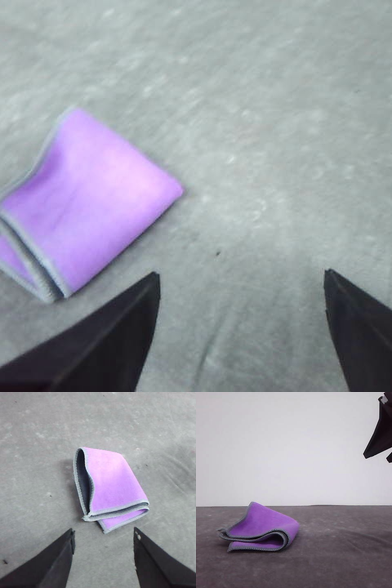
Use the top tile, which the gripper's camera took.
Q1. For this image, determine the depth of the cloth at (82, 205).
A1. Depth: 31.5 centimeters.

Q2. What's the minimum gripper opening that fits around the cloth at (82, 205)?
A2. Just about 14.5 centimeters.

